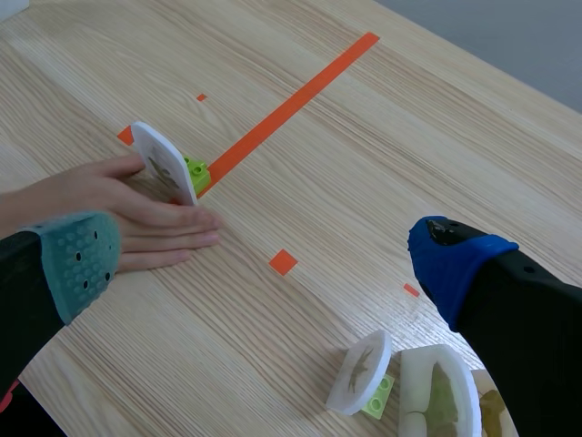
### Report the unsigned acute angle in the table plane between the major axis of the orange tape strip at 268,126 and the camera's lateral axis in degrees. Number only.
50

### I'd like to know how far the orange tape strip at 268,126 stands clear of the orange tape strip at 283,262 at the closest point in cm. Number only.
9.8

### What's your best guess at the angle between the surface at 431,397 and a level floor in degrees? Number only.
84

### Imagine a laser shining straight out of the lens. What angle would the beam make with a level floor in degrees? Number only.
65

